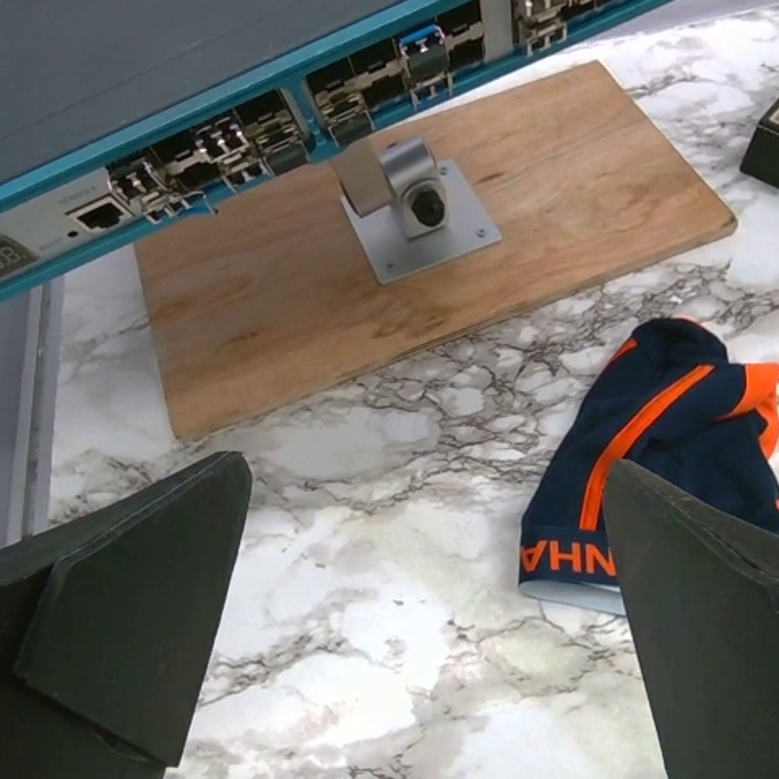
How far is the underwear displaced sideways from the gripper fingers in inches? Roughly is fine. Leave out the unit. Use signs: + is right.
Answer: 6
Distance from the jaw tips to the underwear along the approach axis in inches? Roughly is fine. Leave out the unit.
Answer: 6
